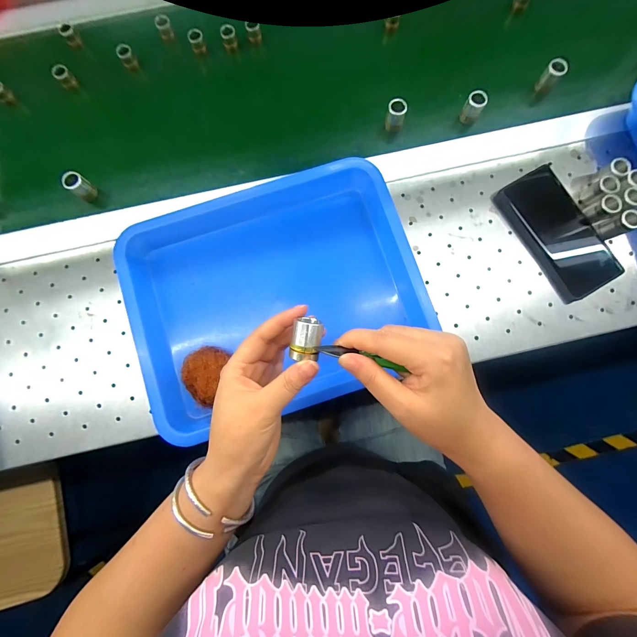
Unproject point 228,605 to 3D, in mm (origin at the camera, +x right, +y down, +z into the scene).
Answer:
(-58, 183, 195)

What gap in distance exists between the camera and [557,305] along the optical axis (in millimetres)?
369

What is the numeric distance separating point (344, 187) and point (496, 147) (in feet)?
0.719

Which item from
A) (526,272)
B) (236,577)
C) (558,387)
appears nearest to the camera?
(236,577)

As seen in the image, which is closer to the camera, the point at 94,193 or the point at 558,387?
the point at 94,193

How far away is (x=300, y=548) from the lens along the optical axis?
0.750 ft

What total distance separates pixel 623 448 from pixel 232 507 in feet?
4.404

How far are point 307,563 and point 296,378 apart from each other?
0.132 metres

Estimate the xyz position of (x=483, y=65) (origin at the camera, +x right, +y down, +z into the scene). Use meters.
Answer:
(0.239, -0.366, 0.442)

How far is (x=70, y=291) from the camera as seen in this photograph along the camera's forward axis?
0.374 meters

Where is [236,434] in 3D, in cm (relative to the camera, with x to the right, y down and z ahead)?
(-5.8, 8.1, 21.4)

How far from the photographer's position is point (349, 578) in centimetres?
20.9

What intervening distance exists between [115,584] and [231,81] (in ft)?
1.904

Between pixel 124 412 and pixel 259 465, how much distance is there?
218 mm

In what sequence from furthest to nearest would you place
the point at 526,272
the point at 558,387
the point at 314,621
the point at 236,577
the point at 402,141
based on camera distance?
the point at 558,387
the point at 402,141
the point at 526,272
the point at 236,577
the point at 314,621

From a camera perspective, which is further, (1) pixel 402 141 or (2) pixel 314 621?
(1) pixel 402 141

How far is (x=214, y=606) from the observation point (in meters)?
0.197

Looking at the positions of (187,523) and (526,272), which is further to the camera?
(526,272)

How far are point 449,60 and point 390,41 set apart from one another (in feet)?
0.300

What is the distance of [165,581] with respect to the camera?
229mm

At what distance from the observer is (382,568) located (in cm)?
21.4

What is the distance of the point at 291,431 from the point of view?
21.15 inches

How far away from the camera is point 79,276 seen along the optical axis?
376 mm
